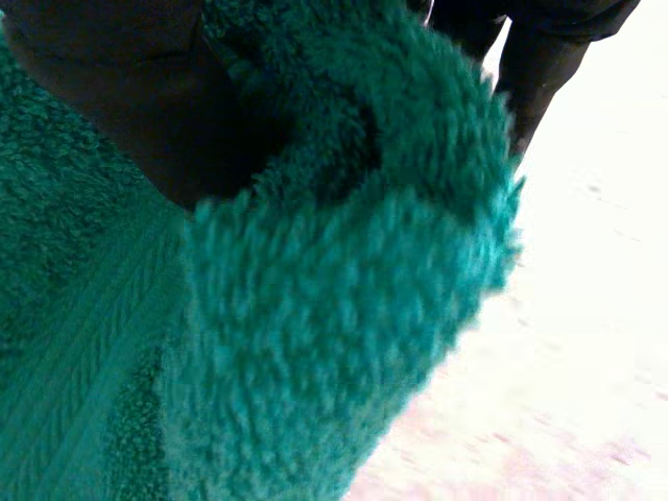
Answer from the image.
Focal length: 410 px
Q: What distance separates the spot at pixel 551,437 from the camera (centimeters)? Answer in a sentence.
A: In this image, the depth of the spot at pixel 551,437 is roughly 48.2 centimeters.
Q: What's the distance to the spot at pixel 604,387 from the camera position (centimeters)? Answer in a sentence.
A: From the lens, the spot at pixel 604,387 is about 51.1 centimeters away.
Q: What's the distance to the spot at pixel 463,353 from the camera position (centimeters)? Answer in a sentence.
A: Seen from the camera, the spot at pixel 463,353 lies at a depth of 50.0 centimeters.
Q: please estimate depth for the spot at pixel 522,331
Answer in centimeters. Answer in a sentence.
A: In this image, the depth of the spot at pixel 522,331 is roughly 51.9 centimeters.
